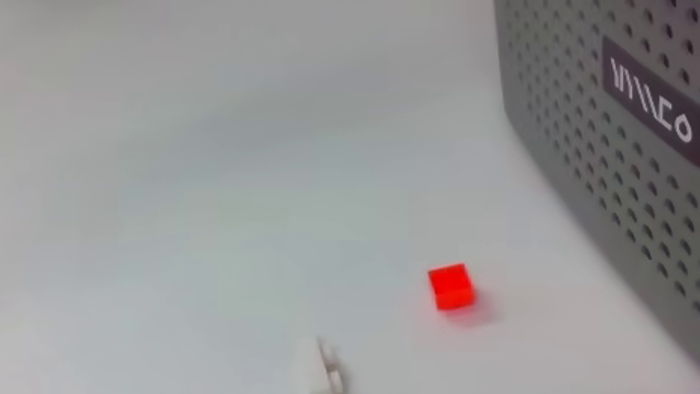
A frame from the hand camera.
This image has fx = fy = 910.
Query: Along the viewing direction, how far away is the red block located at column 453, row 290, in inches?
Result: 15
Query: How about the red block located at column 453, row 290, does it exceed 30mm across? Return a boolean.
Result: False
